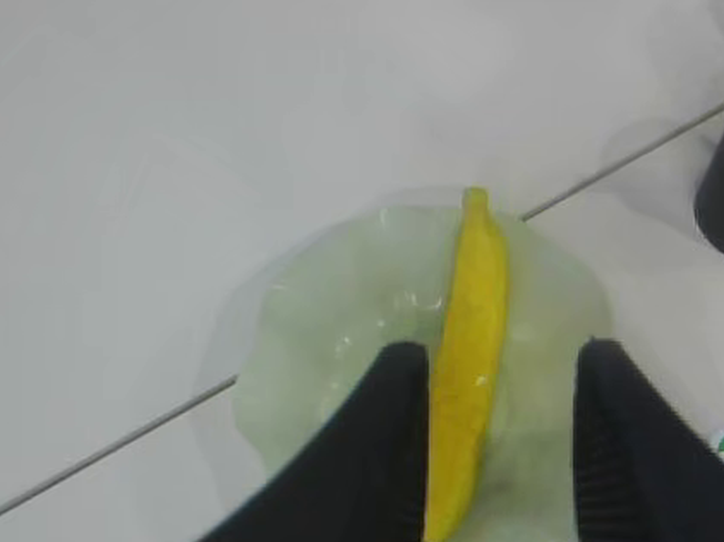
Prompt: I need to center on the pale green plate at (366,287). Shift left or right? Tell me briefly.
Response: Easy: left.

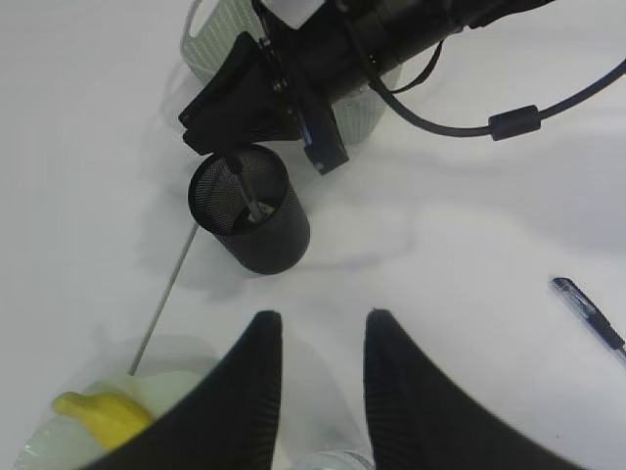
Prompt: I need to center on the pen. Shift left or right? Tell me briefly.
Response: Easy: right.

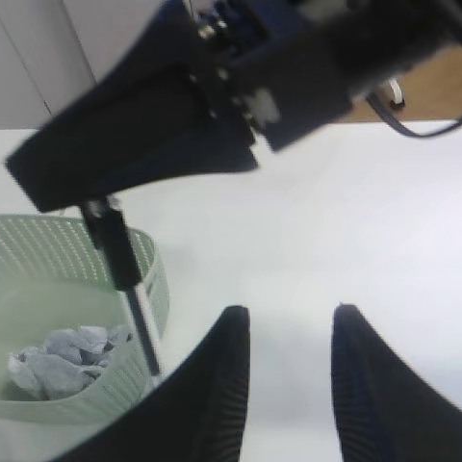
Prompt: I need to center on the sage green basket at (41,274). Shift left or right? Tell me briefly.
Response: Easy: left.

